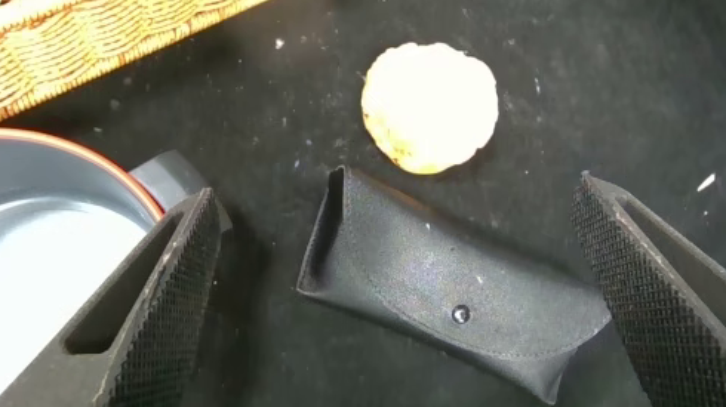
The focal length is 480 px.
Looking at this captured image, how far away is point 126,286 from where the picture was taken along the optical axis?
8.6cm

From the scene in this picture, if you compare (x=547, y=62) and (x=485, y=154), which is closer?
(x=485, y=154)

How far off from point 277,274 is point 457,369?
11.4 cm

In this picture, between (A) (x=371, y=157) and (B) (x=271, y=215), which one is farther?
(A) (x=371, y=157)

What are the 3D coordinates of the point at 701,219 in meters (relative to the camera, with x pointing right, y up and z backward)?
(0.240, -0.012, -0.338)

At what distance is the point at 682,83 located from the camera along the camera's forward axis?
1.211ft

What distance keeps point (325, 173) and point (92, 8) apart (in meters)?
0.140

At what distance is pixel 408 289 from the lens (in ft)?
0.790

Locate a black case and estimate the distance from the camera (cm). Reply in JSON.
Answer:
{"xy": [448, 298], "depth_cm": 24.3}

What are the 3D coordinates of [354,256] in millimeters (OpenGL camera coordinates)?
(-4, -27, -243)

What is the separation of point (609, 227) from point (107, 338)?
100 mm

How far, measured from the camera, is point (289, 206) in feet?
0.886

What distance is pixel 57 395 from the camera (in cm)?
6.6

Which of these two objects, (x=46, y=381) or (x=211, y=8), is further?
(x=211, y=8)

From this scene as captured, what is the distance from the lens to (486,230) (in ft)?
0.968

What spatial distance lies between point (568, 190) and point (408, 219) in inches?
5.34

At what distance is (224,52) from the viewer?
11.22 inches

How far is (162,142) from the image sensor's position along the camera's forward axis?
262 millimetres
